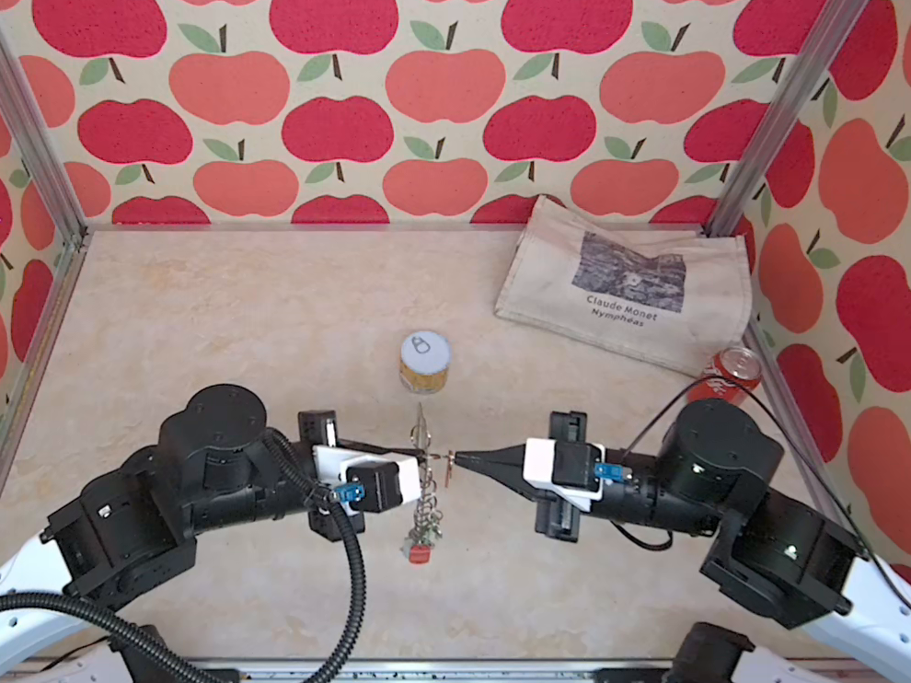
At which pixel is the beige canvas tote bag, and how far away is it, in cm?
(674, 297), 101.9 cm
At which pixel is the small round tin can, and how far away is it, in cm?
(425, 356), 99.5 cm
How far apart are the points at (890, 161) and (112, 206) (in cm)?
121.0
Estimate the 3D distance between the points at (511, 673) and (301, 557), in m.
0.28
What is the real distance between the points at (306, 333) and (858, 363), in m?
0.79
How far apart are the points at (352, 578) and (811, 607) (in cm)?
32.0
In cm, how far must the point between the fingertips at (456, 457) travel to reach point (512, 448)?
4.9
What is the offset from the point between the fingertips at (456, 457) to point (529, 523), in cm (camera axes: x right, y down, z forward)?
6.1, 5.5, -0.4
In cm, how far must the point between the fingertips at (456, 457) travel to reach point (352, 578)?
17.2
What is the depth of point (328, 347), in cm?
107.5
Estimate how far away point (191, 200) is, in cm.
124.0
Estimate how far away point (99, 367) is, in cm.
105.4
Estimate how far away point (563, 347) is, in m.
1.07
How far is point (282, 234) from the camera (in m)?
1.24
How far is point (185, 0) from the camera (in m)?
0.97
